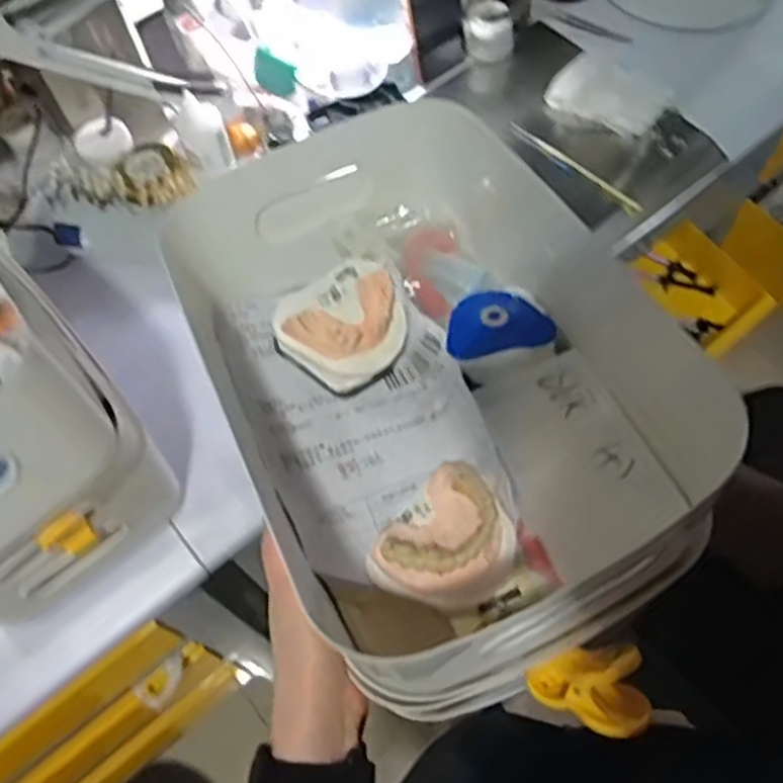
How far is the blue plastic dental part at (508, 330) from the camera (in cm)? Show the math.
Opposite edges: (446, 344), (555, 323)
Real span ≈ 6.7 cm
Apparent span = sqrt((555 - 446)^2 + (344 - 323)^2) = 111 px
Focal length ≈ 750 px
Depth = focal length * real span / apparent span = 750 * 6.7 / 111 = 45.3 cm
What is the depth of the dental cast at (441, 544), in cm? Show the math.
Opposite edges: (482, 475), (382, 588)
Real span ≈ 7.9 cm
Apparent span = sqrt((482 - 382)^2 + (588 - 475)^2) = 151 px
Depth = focal length * real span / apparent span = 750 * 7.9 / 151 = 39.2 cm
